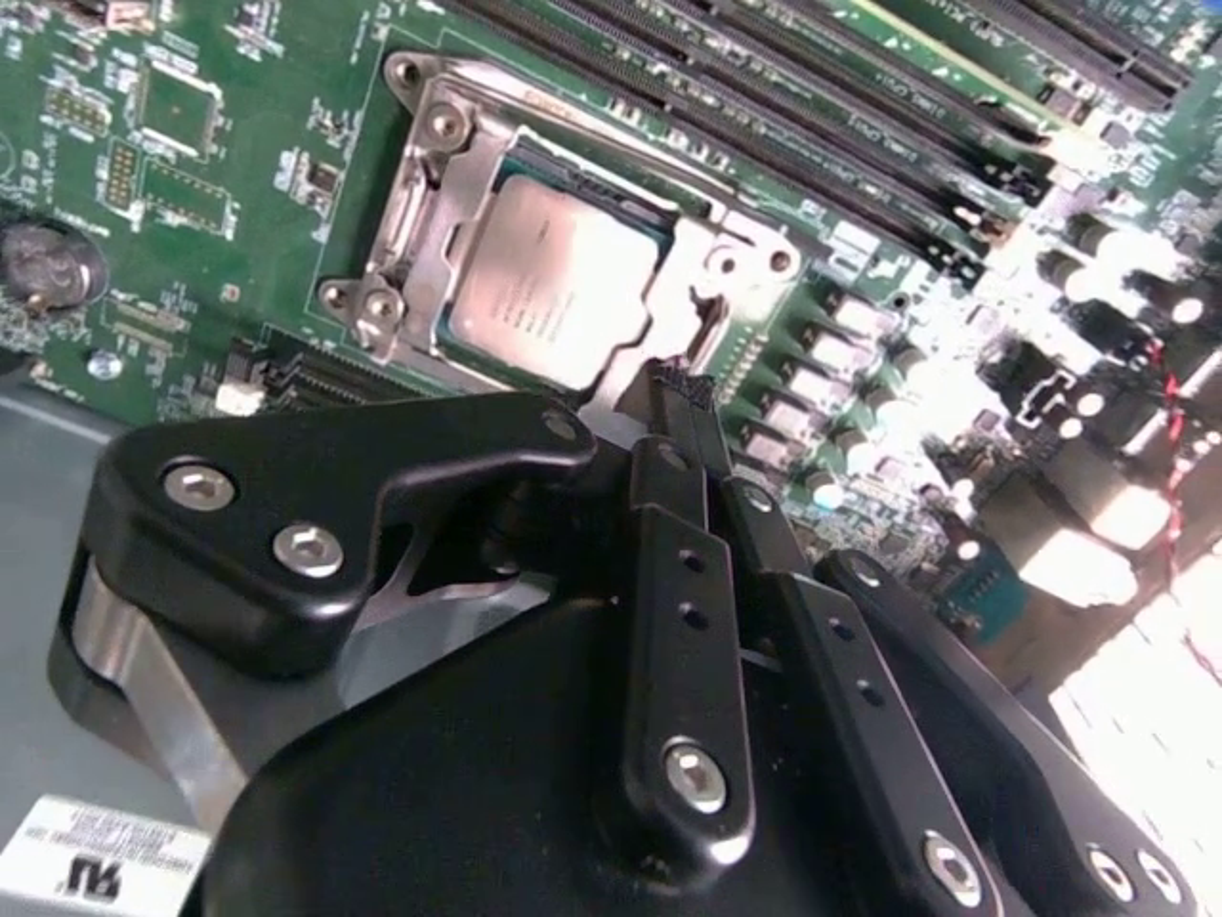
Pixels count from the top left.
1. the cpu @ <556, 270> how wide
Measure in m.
About 0.044 m.
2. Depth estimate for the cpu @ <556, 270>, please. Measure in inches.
About 6.9 in.
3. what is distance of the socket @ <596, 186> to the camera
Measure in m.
About 0.171 m.
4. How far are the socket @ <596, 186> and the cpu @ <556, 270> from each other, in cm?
About 2.1 cm.
